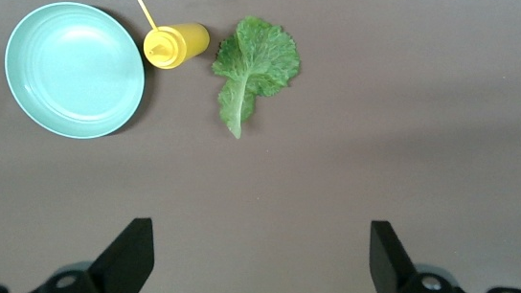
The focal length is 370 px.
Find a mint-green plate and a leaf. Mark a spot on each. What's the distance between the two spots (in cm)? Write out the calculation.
Mint-green plate: at (73, 63), depth ≈ 54.8 cm
Leaf: at (259, 58), depth ≈ 53.5 cm
Offset across the image ≈ 27.8 cm
Depth offset = 54.8 - 53.5 = 1.3 cm
Total distance = √(offset across the image² + depth offset²) = √(27.8² + 1.3²) = 27.8 cm
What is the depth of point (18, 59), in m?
0.534
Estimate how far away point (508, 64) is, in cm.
55.8
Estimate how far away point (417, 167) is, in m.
0.590
